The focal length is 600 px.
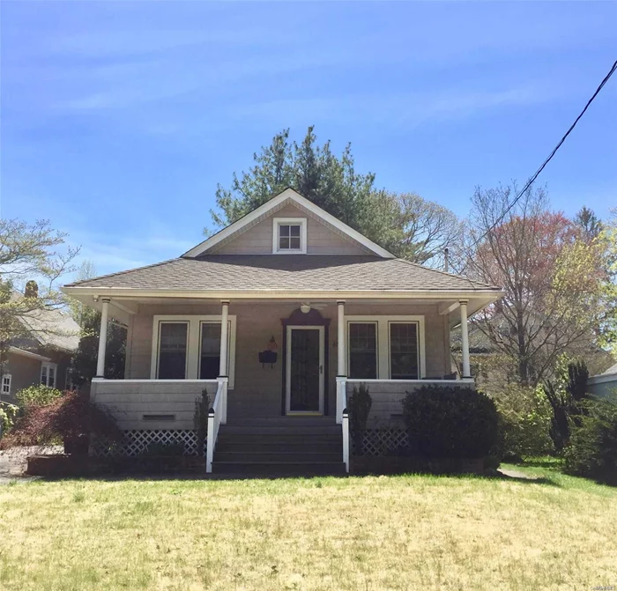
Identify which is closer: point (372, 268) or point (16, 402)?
point (372, 268)

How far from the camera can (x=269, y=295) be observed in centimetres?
1241

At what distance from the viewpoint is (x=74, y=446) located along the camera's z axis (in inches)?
460

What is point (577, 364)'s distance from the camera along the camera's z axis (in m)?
14.5

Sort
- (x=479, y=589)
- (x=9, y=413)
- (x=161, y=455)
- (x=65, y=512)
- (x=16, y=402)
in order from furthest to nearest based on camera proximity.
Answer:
(x=16, y=402) → (x=9, y=413) → (x=161, y=455) → (x=65, y=512) → (x=479, y=589)

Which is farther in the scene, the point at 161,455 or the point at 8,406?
the point at 8,406

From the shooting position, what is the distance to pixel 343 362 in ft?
40.5

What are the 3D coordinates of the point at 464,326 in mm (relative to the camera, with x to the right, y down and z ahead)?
(3322, 659, 12859)

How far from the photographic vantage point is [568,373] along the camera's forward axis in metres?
14.6

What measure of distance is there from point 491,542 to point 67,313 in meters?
26.3

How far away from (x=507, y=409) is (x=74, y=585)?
1200cm

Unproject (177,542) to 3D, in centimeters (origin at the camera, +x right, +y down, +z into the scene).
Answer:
(-130, 244, 596)

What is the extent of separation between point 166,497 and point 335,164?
2103cm

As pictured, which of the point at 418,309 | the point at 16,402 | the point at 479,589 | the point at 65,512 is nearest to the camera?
the point at 479,589

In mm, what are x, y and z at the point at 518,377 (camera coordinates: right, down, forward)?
(7521, 2933, 21547)

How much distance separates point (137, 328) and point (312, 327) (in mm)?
4179

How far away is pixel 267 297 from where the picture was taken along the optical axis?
12484 mm

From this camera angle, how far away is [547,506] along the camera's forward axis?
7770mm

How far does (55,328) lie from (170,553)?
22.8m

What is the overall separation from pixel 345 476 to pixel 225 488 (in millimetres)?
2404

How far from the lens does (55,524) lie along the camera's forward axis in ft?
21.9

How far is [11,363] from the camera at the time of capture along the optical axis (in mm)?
25531

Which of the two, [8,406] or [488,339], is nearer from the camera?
[8,406]
